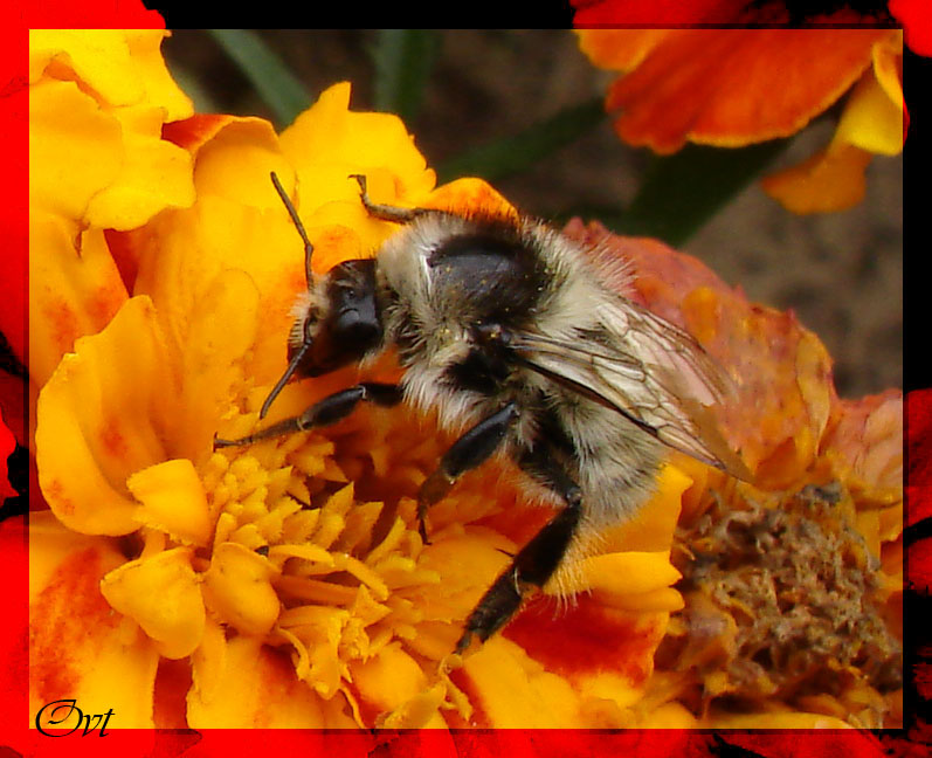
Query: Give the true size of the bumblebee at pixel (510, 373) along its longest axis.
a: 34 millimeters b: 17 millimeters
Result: b: 17 millimeters
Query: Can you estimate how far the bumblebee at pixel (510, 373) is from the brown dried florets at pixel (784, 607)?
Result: 15 millimeters
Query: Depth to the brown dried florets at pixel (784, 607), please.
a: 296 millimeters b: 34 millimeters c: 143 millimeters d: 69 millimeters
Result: d: 69 millimeters
